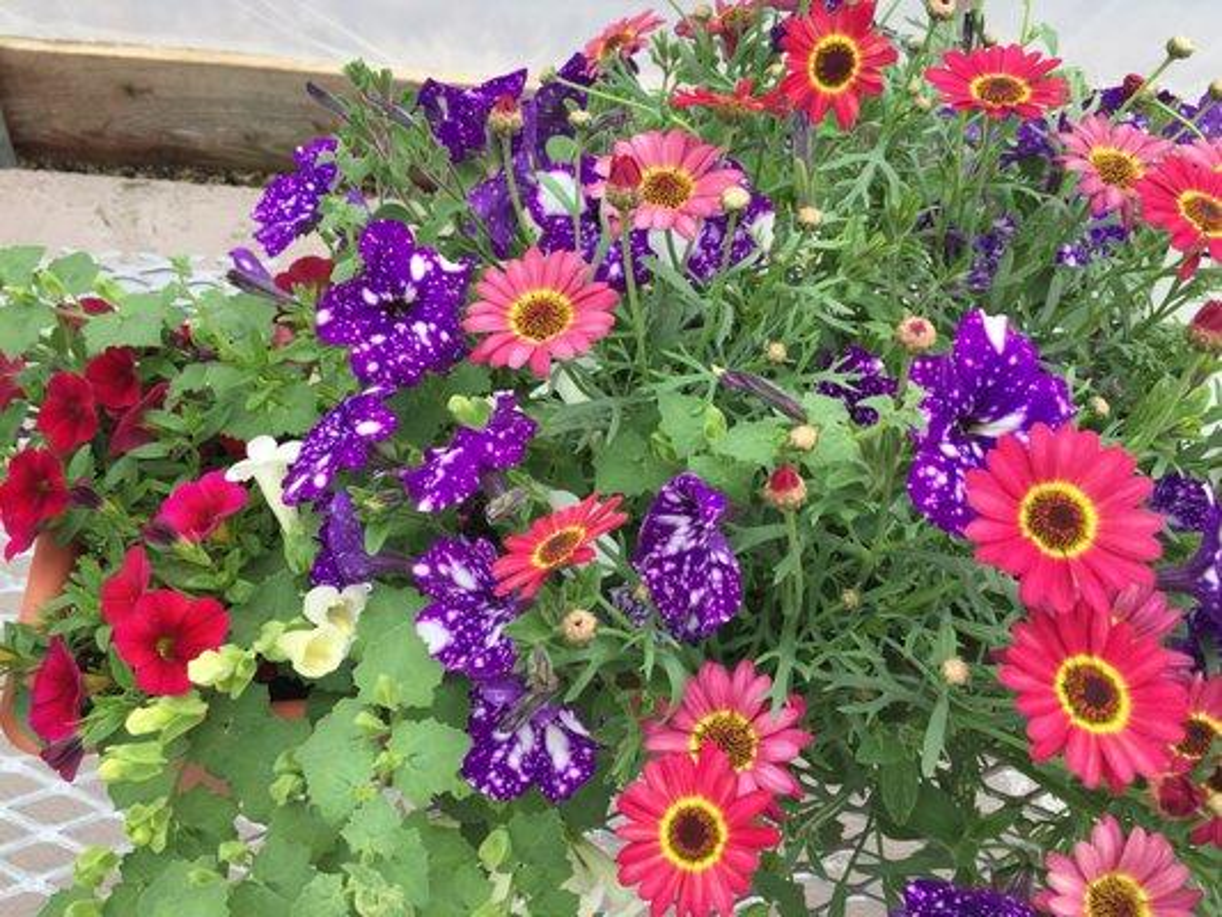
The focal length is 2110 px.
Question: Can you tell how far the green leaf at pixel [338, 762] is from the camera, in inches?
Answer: 25.0 inches.

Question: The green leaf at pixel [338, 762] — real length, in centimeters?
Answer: 3.7 centimeters.

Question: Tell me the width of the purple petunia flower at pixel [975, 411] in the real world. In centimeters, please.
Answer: 5.9 centimeters.

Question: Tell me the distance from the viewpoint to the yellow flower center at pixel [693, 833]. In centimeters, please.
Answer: 58.6 centimeters.

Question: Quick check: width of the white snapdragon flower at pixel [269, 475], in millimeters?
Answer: 24 millimeters.

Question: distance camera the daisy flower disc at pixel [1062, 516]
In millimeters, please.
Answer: 560 millimeters.

